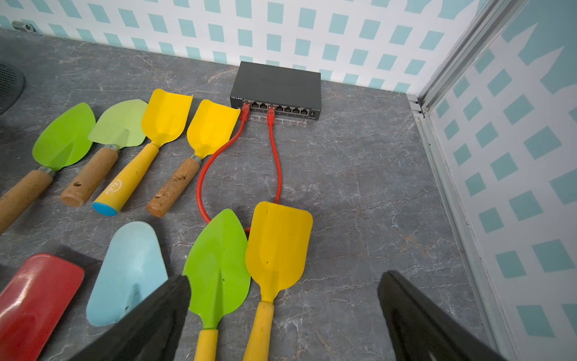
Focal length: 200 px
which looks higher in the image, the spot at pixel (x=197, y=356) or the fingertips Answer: the fingertips
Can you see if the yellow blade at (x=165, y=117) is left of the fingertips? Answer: yep
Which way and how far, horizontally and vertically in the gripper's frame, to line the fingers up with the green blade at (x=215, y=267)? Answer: left by 81 mm and down by 106 mm
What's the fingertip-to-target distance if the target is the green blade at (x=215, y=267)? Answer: 167 mm
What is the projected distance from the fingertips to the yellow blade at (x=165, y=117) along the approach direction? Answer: 270 mm
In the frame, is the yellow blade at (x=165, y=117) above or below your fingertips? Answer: above
